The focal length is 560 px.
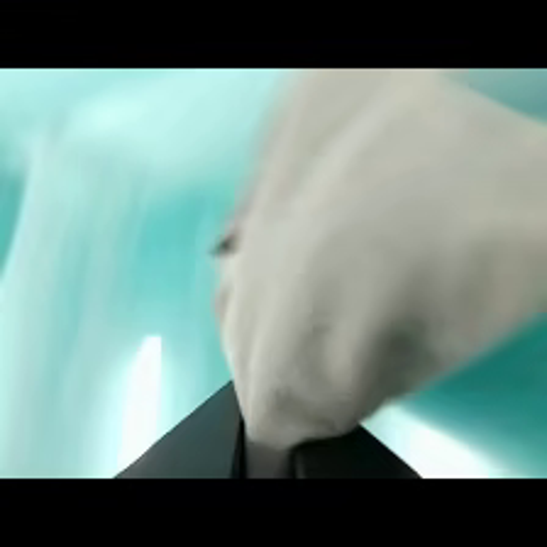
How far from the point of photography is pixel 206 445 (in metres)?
0.12
